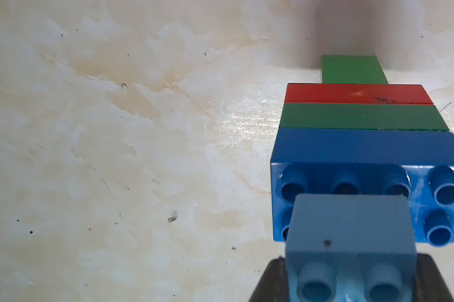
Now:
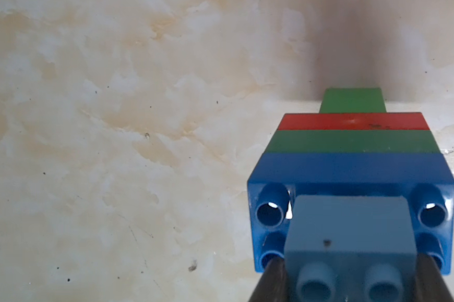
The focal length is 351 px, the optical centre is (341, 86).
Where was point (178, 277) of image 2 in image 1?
[157, 228]
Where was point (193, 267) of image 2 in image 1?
[173, 218]
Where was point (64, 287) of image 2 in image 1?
[27, 239]
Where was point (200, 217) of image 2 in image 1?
[182, 170]
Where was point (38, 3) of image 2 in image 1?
out of view
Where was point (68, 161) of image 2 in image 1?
[28, 109]
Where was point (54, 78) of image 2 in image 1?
[8, 16]
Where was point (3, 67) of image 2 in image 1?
out of view
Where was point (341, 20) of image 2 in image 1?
out of view
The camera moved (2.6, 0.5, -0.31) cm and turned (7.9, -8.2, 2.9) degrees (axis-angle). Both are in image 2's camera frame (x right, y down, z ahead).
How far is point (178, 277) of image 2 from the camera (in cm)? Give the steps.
Match in image 1: (157, 228)
Lens distortion: small, but non-square pixels can throw off triangulation
Depth by eye ≈ 23.5 cm
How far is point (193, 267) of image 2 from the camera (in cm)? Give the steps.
Match in image 1: (173, 218)
Lens distortion: small, but non-square pixels can throw off triangulation
Depth by eye ≈ 23.3 cm
